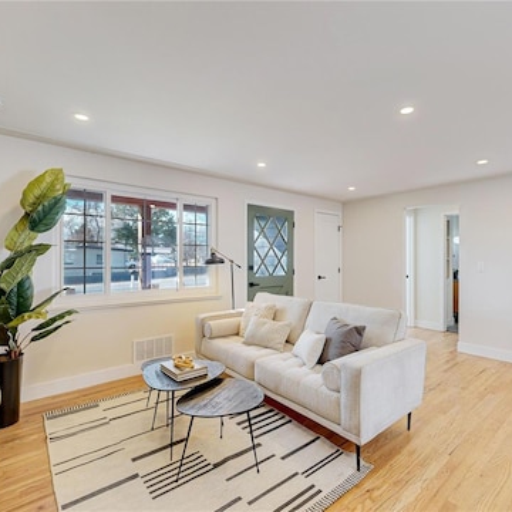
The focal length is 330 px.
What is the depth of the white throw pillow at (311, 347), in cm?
263.6
